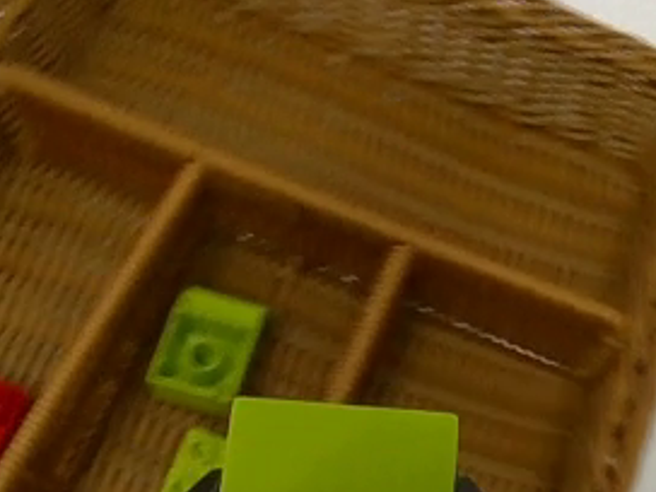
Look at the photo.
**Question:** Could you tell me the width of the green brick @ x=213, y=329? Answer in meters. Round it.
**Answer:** 0.03

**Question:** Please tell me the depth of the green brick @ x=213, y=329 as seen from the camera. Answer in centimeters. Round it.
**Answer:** 36

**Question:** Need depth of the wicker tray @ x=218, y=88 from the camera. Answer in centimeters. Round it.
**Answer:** 42

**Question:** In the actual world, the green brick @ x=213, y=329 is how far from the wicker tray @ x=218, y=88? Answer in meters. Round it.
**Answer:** 0.13

